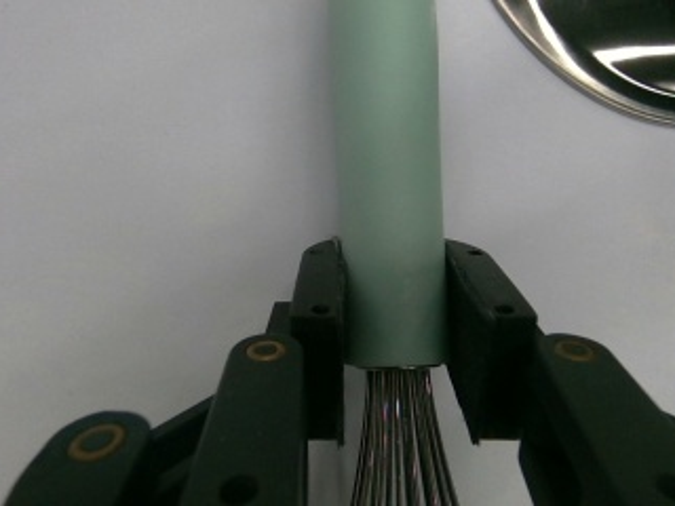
Question: In this image, is the point at <330, 338> over 35 millimetres away from the camera? Write 1 for yes and 0 for no.
Answer: 1

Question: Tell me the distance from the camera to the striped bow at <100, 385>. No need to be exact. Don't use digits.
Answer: not in the image

Question: Find the whisk and give the pixel.
Answer: <389, 180>

